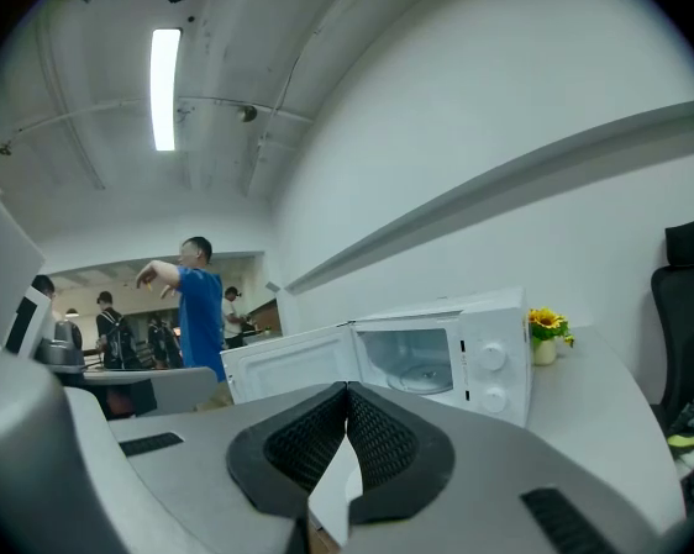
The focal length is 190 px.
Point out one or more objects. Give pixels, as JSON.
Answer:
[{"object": "microwave", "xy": [447, 351]}]

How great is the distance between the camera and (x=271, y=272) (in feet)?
9.09

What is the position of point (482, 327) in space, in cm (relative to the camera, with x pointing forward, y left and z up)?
(24.5, -20.9, -7.6)

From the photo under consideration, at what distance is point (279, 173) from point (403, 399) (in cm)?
310.8

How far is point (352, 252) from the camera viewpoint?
1.62 m

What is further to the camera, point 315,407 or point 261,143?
point 261,143

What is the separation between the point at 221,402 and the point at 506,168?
2.00m

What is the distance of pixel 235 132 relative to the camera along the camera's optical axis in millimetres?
1740

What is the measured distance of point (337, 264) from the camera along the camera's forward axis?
72.44 inches

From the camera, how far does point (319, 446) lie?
7.2 centimetres

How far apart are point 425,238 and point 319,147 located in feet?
4.69

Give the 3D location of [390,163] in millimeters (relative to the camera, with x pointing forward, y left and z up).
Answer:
(1052, -269, 709)

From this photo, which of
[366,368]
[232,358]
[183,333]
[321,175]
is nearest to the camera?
[232,358]

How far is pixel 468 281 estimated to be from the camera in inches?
35.75

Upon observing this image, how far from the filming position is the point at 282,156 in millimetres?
2210

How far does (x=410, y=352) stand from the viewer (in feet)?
2.21

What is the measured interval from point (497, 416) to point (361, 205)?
4.335 ft

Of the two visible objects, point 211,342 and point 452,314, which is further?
point 211,342
